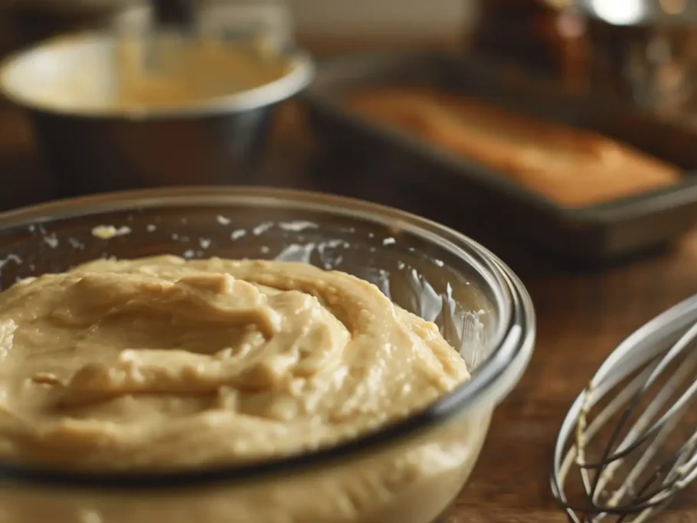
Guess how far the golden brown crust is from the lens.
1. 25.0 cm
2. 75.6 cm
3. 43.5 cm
2
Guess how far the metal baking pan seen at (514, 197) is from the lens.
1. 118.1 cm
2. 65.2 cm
2
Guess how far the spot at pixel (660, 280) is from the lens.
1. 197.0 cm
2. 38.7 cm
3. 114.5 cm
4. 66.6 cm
4
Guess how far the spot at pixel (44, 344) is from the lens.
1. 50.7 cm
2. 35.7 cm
1
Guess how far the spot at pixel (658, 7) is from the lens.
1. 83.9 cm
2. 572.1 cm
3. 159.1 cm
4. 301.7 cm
1
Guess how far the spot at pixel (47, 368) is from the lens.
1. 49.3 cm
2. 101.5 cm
1
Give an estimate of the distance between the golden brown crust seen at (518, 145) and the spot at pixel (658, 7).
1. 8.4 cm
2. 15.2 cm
2
